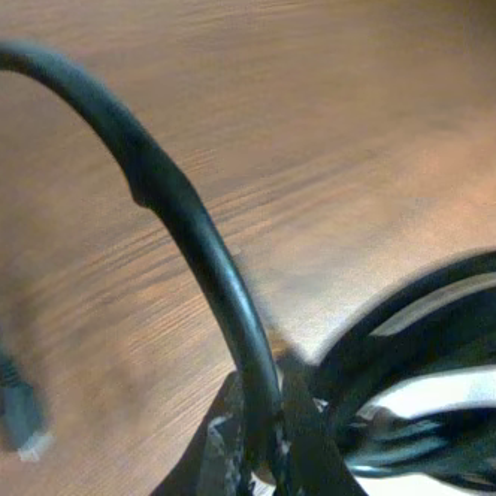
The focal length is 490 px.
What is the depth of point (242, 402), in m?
0.077
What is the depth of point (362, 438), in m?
0.130
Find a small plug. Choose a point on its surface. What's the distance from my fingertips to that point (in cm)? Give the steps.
Where the fingertips would meet: at (268, 399), depth ≈ 9.5 cm
Small plug: at (21, 408), depth ≈ 23.7 cm
Ahead = object depth − fingertip depth = 23.7 − 9.5 = 14.2 cm
Right of the fingertips ≈ -12.3 cm
Down from the fingertips ≈ 5.5 cm
Straight-line distance = √(ahead² + right² + down²) = √(14.2² + (-12.3)² + 5.5²) = 19.6 cm
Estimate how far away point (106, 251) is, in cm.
29.0
